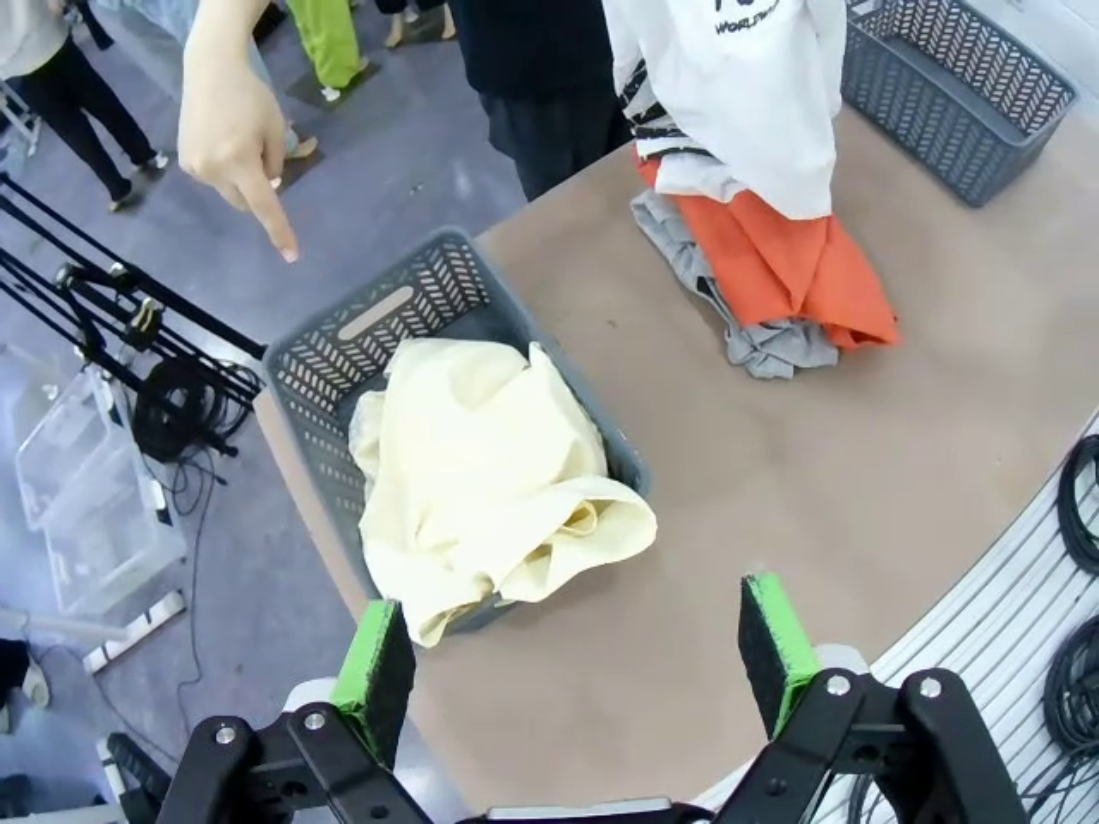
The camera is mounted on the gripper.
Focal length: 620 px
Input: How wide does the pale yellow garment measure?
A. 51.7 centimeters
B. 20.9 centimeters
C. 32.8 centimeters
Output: B
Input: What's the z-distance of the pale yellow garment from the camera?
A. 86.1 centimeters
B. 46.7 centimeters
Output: B
